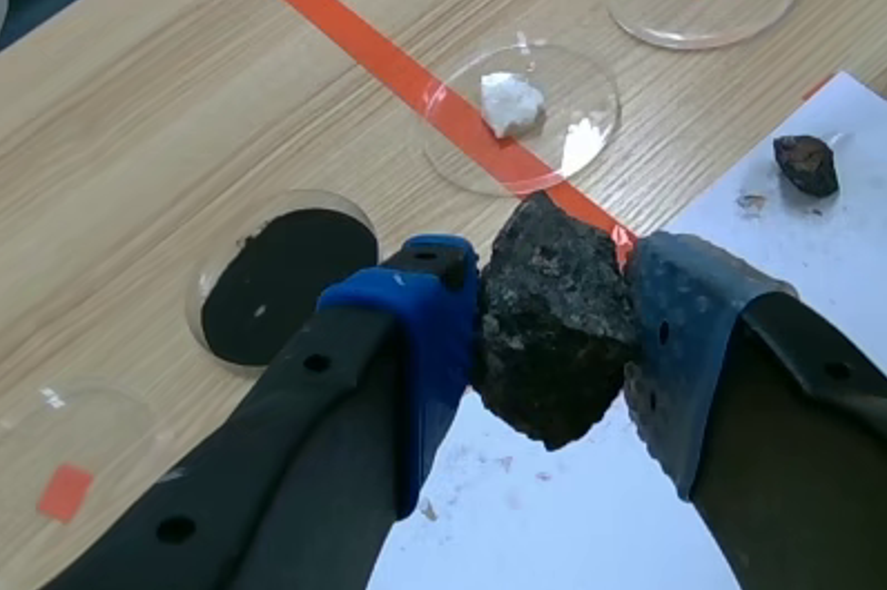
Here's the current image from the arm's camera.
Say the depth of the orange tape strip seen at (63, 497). approximately 35.7 cm
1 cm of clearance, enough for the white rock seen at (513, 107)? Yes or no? no
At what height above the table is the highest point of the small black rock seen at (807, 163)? approximately 2.1 cm
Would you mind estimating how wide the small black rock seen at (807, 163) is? approximately 2.1 cm
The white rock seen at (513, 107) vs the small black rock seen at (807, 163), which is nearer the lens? the small black rock
